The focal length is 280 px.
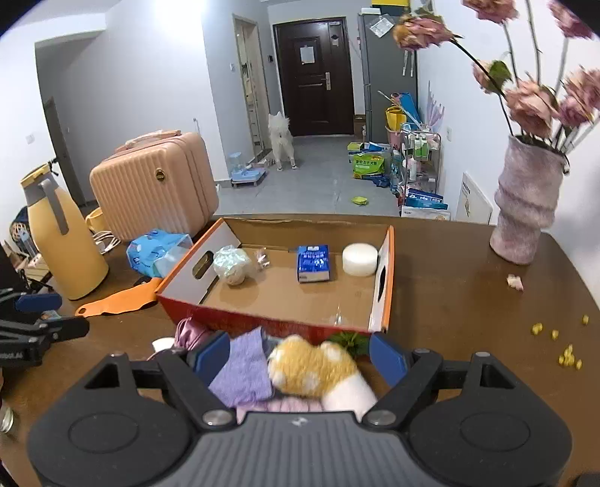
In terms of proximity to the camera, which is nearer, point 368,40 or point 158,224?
point 158,224

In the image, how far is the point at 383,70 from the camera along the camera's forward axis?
2.150 meters

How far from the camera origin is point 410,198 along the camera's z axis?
5.440ft

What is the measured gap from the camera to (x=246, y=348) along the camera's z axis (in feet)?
0.998

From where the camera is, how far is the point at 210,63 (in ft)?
6.765

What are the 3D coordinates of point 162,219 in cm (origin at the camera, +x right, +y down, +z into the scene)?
(-31.4, -11.6, 57.4)

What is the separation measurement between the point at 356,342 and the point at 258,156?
3645mm

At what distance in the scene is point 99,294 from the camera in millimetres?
508

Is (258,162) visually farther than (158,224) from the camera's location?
Yes

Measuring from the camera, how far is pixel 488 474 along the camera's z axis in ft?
0.106

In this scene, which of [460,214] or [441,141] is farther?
[441,141]

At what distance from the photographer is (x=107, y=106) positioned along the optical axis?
2.358 metres

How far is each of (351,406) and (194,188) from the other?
0.527m

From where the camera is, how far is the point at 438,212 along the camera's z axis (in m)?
1.475

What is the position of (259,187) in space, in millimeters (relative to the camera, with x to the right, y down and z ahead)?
(-427, -857, 2767)

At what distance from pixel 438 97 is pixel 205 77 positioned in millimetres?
2078

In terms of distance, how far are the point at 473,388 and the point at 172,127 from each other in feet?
10.560

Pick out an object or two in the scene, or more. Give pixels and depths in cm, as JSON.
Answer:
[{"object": "plush toy", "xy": [309, 365], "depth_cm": 25.7}]
